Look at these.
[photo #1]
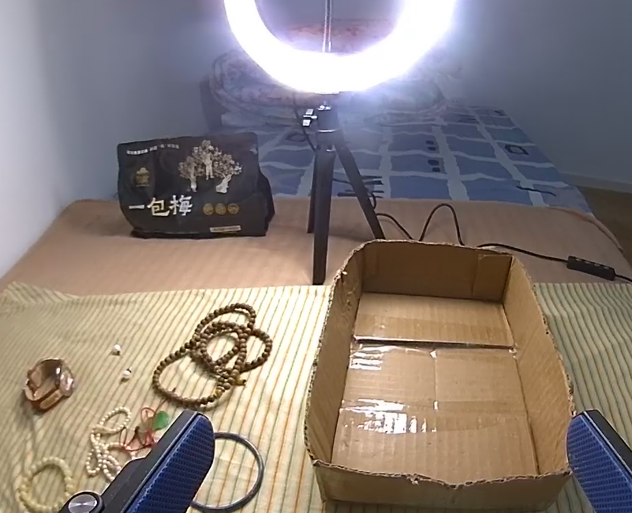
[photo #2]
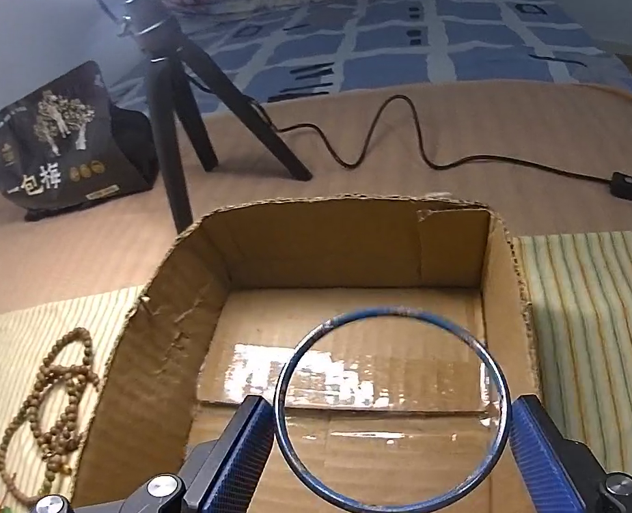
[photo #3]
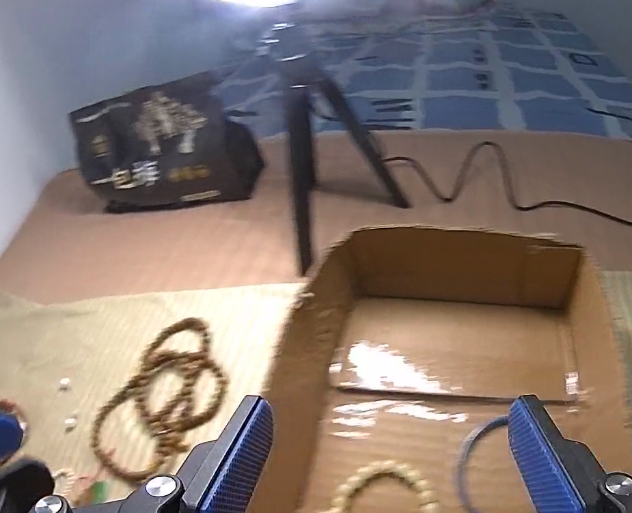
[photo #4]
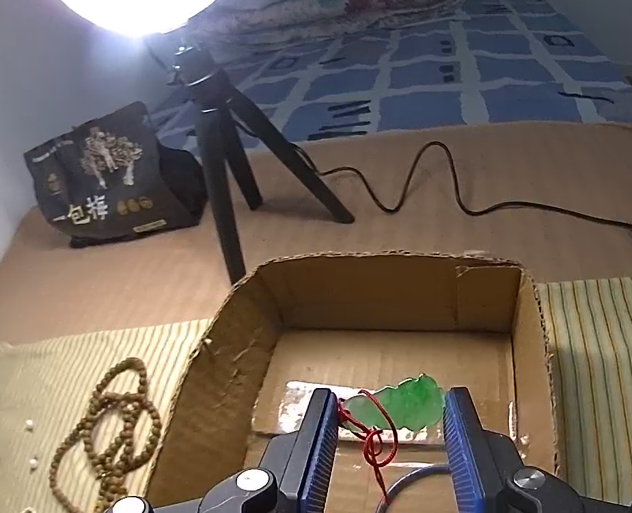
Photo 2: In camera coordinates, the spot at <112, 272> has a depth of 33.1 cm.
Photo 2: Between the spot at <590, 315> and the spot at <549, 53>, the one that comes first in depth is the spot at <590, 315>.
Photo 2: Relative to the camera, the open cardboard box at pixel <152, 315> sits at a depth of 20.3 cm.
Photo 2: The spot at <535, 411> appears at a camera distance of 9.2 cm.
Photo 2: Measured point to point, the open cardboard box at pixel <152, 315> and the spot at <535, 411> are 17.9 cm apart.
